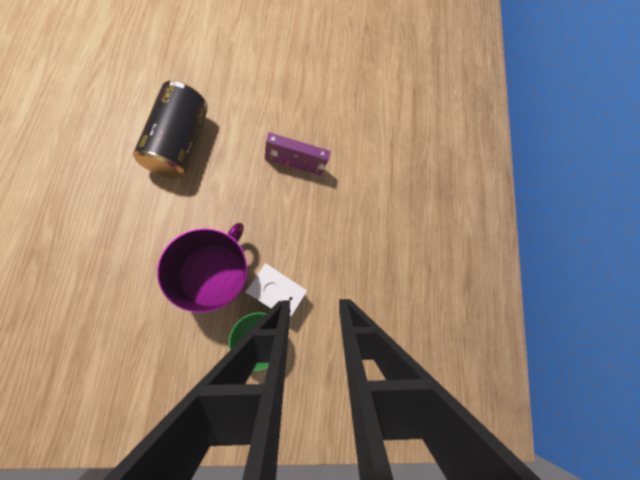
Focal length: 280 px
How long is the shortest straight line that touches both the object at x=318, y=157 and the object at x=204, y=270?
approx. 12.7 centimeters
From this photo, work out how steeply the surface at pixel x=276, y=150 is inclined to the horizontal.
approx. 89°
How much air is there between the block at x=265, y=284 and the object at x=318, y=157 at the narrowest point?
approx. 17.2 centimeters
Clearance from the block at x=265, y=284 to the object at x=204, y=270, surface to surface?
approx. 0.6 centimeters
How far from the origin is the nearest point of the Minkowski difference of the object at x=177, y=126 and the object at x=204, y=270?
approx. 9.9 centimeters
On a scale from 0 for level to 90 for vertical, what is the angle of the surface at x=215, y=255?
approx. 0°
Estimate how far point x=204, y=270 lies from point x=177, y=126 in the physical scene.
approx. 20.0 centimeters
